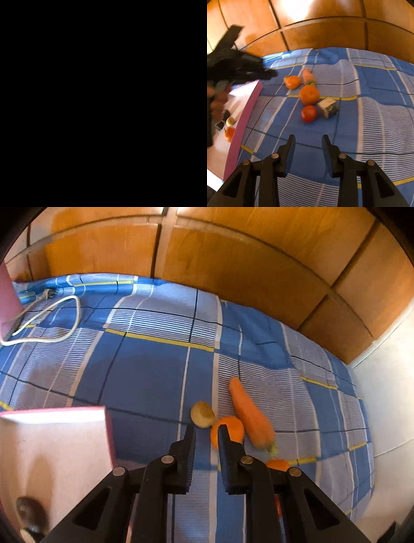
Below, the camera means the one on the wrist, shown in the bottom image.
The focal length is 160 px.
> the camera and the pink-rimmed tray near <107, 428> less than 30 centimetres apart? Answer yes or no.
yes
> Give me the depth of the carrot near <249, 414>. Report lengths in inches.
Roughly 7.0 inches.
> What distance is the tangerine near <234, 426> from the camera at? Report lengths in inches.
6.1 inches.
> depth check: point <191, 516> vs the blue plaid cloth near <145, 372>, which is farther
I'd go with the blue plaid cloth near <145, 372>.
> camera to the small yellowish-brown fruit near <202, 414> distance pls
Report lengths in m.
Approximately 0.160 metres.
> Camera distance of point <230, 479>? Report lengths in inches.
2.6 inches, roughly.
